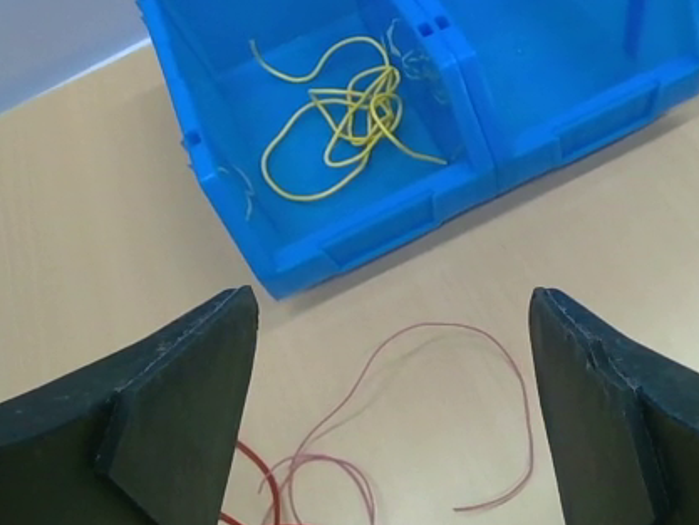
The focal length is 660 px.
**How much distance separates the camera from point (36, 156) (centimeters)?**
55.1cm

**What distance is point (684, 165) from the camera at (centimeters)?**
40.1cm

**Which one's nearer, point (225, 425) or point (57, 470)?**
Point (57, 470)

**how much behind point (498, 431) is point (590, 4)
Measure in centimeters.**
9.3cm

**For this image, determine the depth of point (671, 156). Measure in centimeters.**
40.6cm

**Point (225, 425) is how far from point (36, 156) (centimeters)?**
49.4cm

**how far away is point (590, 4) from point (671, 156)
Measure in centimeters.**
13.5cm

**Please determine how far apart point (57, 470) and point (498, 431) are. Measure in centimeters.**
32.0cm

